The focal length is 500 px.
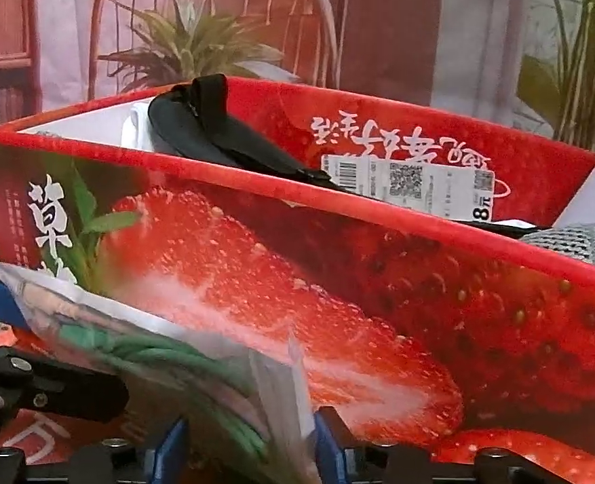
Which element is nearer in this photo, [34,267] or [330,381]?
[330,381]

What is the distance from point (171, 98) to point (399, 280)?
0.20 m

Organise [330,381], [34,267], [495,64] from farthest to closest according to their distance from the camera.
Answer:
[495,64]
[34,267]
[330,381]

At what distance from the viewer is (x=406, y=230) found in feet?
0.47

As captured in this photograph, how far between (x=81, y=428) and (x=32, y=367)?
86mm

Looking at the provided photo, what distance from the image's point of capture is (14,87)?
2.763ft

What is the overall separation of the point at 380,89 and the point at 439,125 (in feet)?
0.81

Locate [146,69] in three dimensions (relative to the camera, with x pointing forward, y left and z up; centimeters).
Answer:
(70.5, 21.9, 26.2)

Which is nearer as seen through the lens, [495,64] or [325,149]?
[325,149]

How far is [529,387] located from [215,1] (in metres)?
0.62

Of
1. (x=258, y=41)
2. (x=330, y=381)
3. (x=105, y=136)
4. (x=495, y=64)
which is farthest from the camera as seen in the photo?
(x=258, y=41)

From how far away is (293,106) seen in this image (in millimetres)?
390

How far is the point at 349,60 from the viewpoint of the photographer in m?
0.57

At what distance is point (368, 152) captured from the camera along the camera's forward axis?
375 millimetres

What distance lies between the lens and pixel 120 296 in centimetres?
20.7

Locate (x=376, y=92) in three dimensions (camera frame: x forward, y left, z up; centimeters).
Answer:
(57.7, -9.5, 17.6)

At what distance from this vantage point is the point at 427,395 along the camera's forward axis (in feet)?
0.52

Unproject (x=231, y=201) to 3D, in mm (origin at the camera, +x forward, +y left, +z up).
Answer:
(166, 22, 13)

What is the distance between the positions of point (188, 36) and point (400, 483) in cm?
68.2

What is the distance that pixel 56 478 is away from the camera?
76 millimetres

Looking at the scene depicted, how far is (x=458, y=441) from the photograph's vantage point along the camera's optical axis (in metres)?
0.16

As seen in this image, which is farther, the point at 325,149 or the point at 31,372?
the point at 325,149

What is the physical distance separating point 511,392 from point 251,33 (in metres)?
0.58
